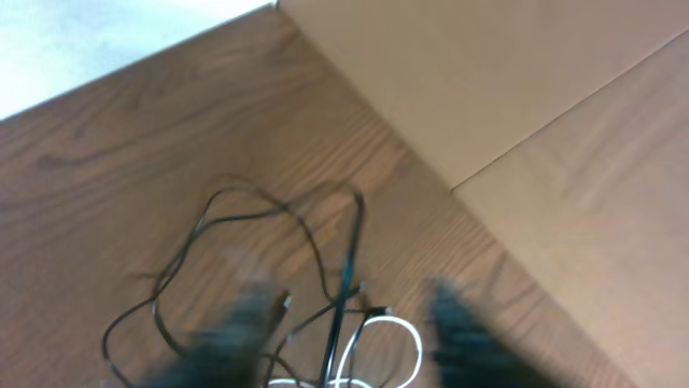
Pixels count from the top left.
[request] Camera-wise, point x=157, y=141 or point x=338, y=60, which is closer? Reply in plain English.
[reply] In the depth comparison of point x=157, y=141 and point x=338, y=60, the closer one is point x=157, y=141.
[request] Between point x=407, y=116 and point x=462, y=78, which is further from where the shot was taken? Reply in plain English.
[reply] Between point x=407, y=116 and point x=462, y=78, the one that lies farther from the camera is point x=407, y=116.
[request] what is distance of point x=59, y=281 to the camera
(in cm) Reply in plain English.
[reply] Point x=59, y=281 lies at roughly 36.0 cm from the camera.
[request] Estimate the distance between the camera and point x=318, y=234. (in cm) Reply in plain English.
[reply] The range from the camera to point x=318, y=234 is 44.9 cm.
[request] Depth of point x=198, y=19 from the viewer (cm)? Reply in plain English.
[reply] The distance between the lens and point x=198, y=19 is 48.9 cm.
